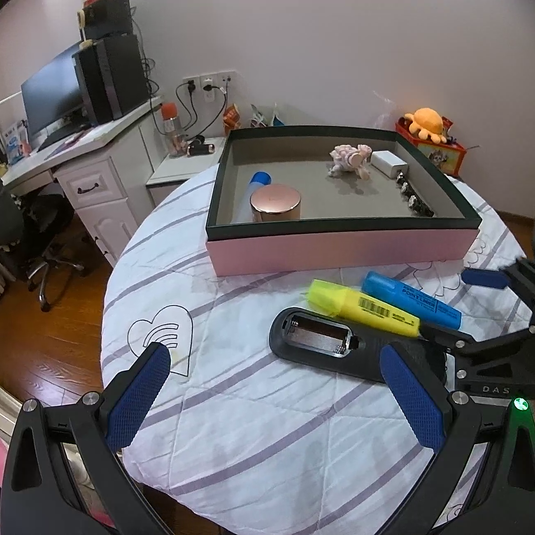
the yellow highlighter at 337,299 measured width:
0.9 in
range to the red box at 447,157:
34.8 in
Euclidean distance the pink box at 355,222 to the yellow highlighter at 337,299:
2.6 in
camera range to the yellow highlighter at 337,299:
7.9 in
